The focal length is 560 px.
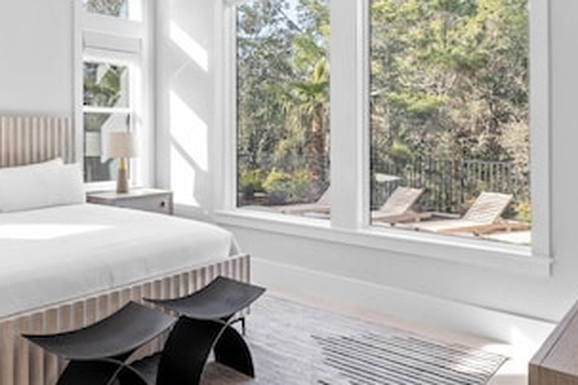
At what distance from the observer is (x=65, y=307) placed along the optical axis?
2228 millimetres

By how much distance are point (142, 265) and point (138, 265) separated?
0.02 metres

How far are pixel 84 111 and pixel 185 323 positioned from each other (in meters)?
2.66

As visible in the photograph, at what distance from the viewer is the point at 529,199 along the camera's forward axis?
3.47m

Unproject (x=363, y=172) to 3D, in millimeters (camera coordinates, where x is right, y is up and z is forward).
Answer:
(480, 152, 4042)

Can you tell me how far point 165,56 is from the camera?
4974mm

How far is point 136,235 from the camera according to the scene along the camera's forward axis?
2.77 metres

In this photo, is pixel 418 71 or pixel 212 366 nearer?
pixel 212 366

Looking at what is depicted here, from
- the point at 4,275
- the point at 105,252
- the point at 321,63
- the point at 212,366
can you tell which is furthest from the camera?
the point at 321,63

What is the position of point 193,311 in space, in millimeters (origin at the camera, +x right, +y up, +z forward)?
(-436, -525, 2491)

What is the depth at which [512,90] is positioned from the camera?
11.4 feet

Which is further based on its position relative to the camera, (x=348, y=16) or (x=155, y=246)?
(x=348, y=16)

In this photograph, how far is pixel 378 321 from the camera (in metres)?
3.76

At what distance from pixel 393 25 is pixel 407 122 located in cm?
66

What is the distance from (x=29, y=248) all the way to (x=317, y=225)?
2.32 metres

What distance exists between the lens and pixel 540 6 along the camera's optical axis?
128 inches

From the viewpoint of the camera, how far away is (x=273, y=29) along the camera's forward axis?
445cm

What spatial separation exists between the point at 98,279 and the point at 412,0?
2.69 meters

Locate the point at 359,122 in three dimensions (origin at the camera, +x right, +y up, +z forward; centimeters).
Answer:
(46, 49, 399)

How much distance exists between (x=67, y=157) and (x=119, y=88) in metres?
0.89

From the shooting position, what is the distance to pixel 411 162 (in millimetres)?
3889

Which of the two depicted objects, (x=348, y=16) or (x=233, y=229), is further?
(x=233, y=229)

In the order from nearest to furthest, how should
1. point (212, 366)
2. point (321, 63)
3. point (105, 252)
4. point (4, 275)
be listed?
point (4, 275) < point (105, 252) < point (212, 366) < point (321, 63)
